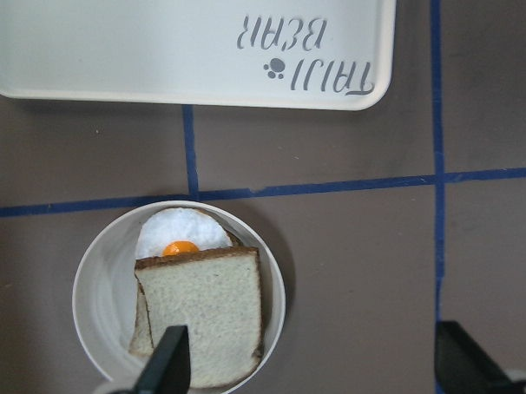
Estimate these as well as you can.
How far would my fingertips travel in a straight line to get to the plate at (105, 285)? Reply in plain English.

Distance from the fingertips to the plate at (105, 285): 0.300 metres.

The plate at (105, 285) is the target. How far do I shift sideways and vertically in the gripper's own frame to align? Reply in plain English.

Move the gripper 0.183 metres left and 0.064 metres down.

